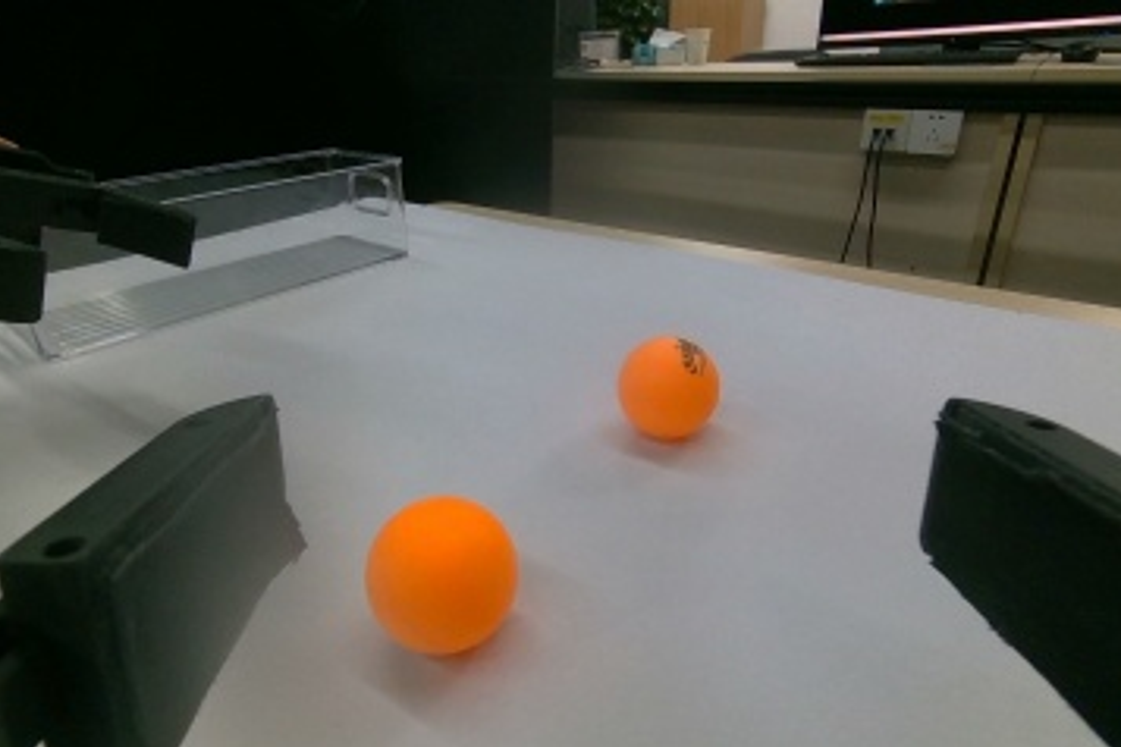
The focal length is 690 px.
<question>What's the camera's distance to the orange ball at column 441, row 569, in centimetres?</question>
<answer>16.2 centimeters</answer>
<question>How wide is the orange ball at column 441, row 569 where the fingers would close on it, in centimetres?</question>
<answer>3.8 centimeters</answer>
